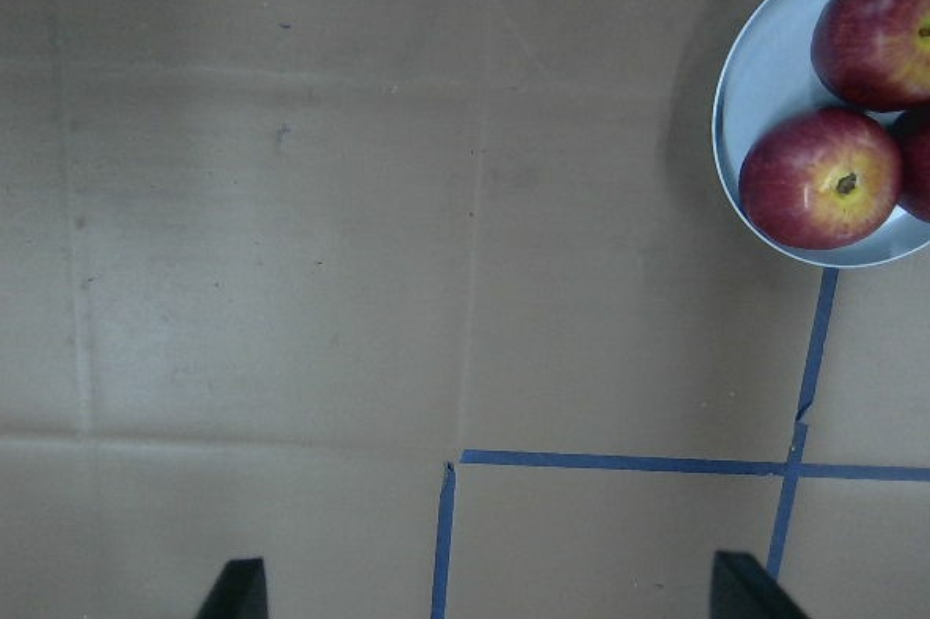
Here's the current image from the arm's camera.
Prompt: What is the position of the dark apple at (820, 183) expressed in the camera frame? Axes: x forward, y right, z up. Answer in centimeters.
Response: (38.4, 20.7, 6.8)

